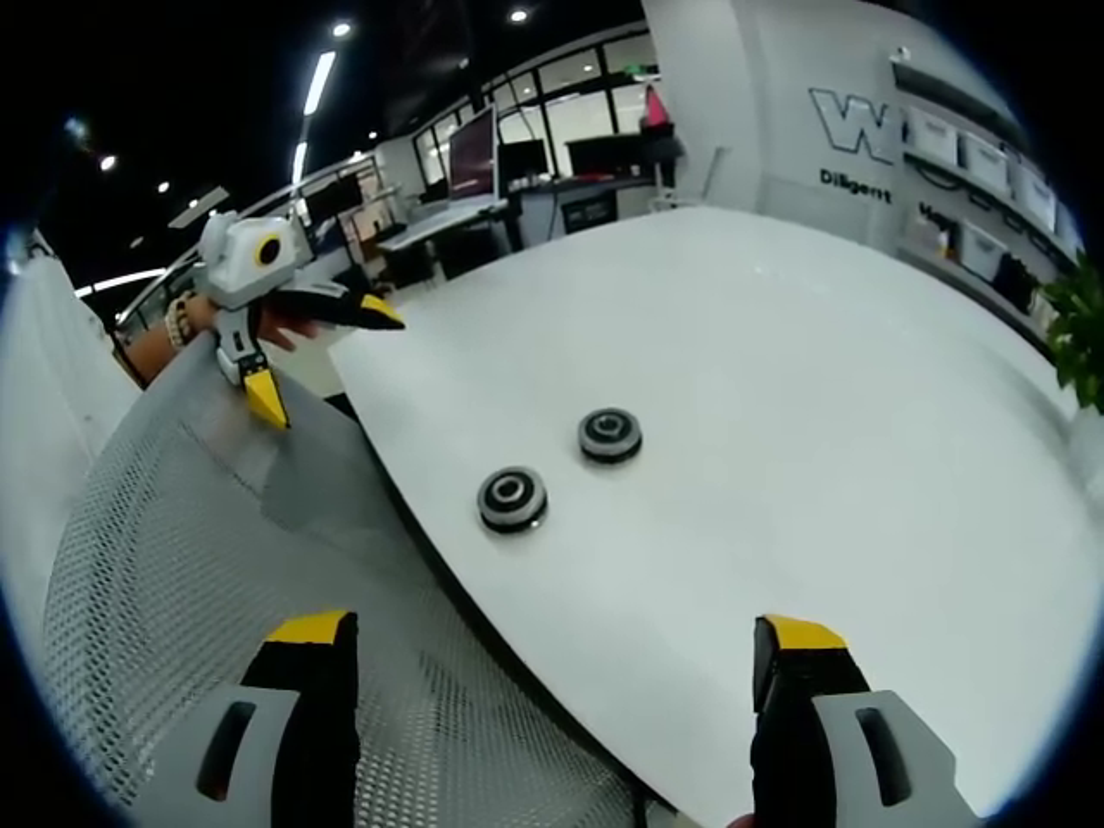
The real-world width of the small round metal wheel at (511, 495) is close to 4.0 centimetres.
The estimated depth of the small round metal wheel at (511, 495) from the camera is 21.3 centimetres.
